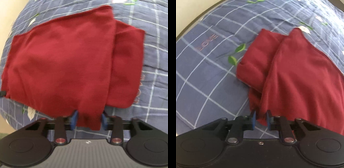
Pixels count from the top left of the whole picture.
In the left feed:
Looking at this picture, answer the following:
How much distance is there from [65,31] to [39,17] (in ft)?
0.761

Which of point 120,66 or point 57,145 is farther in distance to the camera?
point 120,66

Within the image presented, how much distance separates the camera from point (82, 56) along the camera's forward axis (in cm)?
17.3

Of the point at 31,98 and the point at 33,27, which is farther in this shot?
the point at 33,27

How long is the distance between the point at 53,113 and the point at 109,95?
0.122 metres

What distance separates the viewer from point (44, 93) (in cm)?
19.2

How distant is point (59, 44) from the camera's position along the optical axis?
0.207 metres

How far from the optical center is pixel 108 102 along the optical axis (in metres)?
0.148

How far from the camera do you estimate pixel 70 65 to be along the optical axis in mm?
177

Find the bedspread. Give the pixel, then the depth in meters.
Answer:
(165, 54), 0.138 meters

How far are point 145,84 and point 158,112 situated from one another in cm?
6.3

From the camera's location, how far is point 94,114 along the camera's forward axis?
0.482 feet

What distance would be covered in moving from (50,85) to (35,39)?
0.185m

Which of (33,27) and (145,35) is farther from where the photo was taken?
(33,27)

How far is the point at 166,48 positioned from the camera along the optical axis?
0.450ft

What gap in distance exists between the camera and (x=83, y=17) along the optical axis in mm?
192

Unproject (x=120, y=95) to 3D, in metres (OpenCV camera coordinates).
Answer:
(0.058, 0.018, 0.143)

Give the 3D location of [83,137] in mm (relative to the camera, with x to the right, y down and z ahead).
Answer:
(-3, 112, 179)
